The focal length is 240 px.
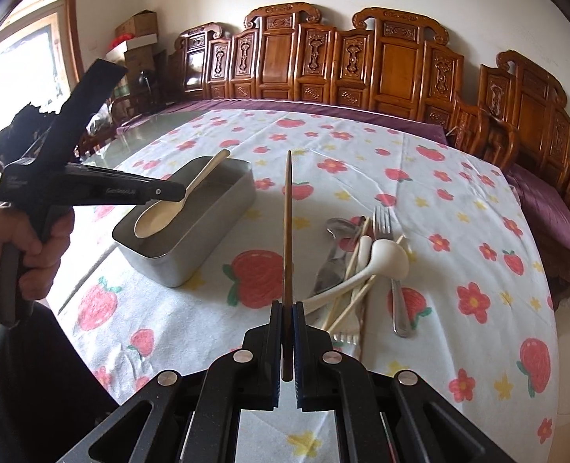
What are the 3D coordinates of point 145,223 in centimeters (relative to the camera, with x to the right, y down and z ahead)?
(-15.8, -1.2, 24.3)

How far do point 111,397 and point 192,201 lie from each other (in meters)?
0.314

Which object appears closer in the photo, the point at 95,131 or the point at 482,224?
the point at 482,224

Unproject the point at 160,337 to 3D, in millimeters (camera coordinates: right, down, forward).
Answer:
(-131, 109, 212)

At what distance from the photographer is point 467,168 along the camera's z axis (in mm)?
464

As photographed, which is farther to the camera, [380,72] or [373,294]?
[380,72]

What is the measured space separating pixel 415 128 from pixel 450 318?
102.9 centimetres

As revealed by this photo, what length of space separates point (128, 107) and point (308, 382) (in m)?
2.073

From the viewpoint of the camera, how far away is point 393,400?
0.192 ft

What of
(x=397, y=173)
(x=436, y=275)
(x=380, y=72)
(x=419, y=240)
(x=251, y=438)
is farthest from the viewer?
(x=380, y=72)

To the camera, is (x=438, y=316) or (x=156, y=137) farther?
(x=156, y=137)

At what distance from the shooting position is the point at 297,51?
1137 millimetres

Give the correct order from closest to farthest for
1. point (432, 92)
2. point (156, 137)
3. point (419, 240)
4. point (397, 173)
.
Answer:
point (419, 240) → point (397, 173) → point (156, 137) → point (432, 92)

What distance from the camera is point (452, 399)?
0.145 metres

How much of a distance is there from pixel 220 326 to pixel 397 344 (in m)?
0.177

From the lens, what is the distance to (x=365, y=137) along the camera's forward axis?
0.553m

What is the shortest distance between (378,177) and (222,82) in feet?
5.009

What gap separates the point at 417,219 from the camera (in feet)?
1.071

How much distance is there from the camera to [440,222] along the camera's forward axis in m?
0.322

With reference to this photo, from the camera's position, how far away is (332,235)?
1.011ft

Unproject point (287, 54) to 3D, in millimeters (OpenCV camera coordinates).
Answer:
(11, -1067, 1170)

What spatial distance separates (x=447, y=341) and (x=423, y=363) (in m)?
0.040

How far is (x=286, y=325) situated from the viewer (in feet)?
0.349
